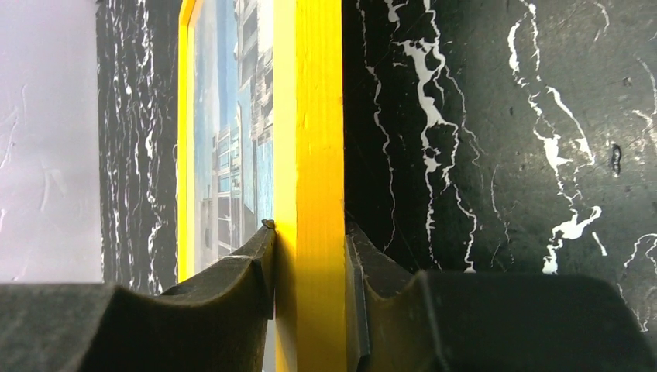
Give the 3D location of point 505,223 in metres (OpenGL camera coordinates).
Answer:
(0.096, -0.019, -0.183)

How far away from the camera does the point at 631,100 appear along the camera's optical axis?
149 millimetres

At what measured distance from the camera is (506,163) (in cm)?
18.3

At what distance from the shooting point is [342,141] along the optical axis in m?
0.121

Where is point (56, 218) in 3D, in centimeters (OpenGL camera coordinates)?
(-51.3, -5.4, -62.6)

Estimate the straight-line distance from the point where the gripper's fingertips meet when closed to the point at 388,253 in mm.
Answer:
98

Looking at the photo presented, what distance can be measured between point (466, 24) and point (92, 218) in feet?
2.444

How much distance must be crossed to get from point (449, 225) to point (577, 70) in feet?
0.334

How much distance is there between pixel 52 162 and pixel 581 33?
2.632 feet

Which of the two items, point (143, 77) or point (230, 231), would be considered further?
point (143, 77)

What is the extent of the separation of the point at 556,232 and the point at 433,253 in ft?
0.221

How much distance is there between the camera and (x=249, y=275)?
85 millimetres

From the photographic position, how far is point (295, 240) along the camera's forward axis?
0.114 metres

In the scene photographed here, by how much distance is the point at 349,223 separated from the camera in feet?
0.458

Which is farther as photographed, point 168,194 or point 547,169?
point 168,194

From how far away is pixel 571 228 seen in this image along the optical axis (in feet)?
0.534

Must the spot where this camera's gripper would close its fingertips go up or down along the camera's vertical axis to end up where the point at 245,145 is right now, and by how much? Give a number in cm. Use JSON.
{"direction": "up", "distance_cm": 4.5}

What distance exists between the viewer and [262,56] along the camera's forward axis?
18.5cm

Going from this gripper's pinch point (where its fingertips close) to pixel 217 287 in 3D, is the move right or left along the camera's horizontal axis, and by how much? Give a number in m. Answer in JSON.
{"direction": "left", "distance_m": 0.017}

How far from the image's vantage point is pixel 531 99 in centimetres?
17.5

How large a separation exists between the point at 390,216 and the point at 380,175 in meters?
0.030

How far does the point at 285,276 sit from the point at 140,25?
592mm

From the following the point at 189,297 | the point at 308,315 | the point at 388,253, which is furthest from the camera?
the point at 388,253

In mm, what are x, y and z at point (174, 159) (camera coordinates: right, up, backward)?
(-208, 41, -450)

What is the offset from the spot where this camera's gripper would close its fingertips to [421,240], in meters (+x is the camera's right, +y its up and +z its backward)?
(0.067, -0.015, -0.065)

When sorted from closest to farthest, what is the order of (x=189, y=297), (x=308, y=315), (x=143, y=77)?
(x=189, y=297) → (x=308, y=315) → (x=143, y=77)

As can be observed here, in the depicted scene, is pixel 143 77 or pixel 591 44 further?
pixel 143 77
